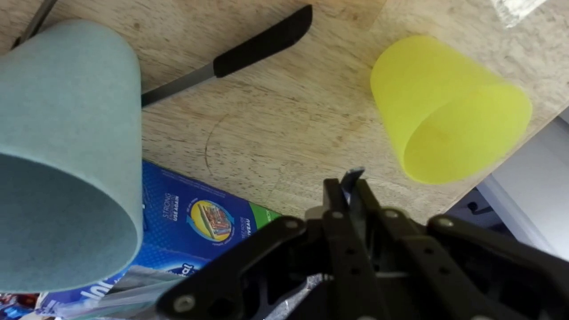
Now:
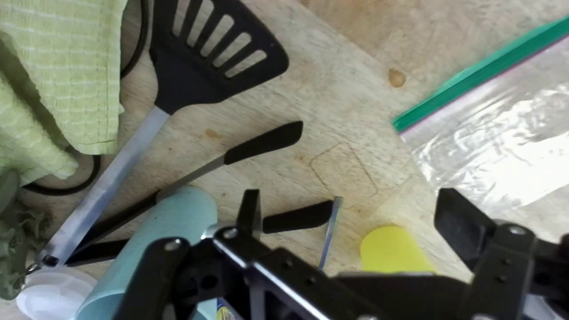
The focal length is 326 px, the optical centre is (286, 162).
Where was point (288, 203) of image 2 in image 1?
[243, 24]
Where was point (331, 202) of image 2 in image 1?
[311, 10]
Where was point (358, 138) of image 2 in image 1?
out of view
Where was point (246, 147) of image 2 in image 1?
out of view
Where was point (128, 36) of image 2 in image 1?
out of view
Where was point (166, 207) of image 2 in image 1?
[23, 43]
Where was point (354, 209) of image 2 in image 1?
[347, 15]
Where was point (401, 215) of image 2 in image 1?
[420, 13]
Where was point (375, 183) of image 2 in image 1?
out of view
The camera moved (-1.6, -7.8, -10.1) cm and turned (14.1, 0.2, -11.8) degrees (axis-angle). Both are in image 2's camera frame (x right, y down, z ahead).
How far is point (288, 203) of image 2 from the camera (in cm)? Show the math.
Match in image 1: (243, 24)
Lens distortion: small
Corrected for the turn = (243, 24) rotated by (-14.1, -0.2, 11.8) degrees = (264, 105)
Parallax in y = 105 - 203 = -98 px
Pixels from centre = 105 - 162 = -57 px
Depth = (focal length * move down - pixels from centre * move ahead) / parallax = (326 * (-7.8) - (-57) * (-10.1)) / (-98) = (-2542.8 - 575.7) / (-98) = -3118.5 / (-98) = 31.8 cm
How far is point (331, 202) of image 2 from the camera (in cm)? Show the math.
Match in image 1: (311, 10)
Lens distortion: small
Corrected for the turn = (311, 10) rotated by (-14.1, -0.2, 11.8) degrees = (328, 106)
Parallax in y = 106 - 202 = -96 px
Pixels from centre = 106 - 162 = -56 px
Depth = (focal length * move down - pixels from centre * move ahead) / parallax = (326 * (-7.8) - (-56) * (-10.1)) / (-96) = (-2542.8 - 565.6) / (-96) = -3108.4 / (-96) = 32.4 cm
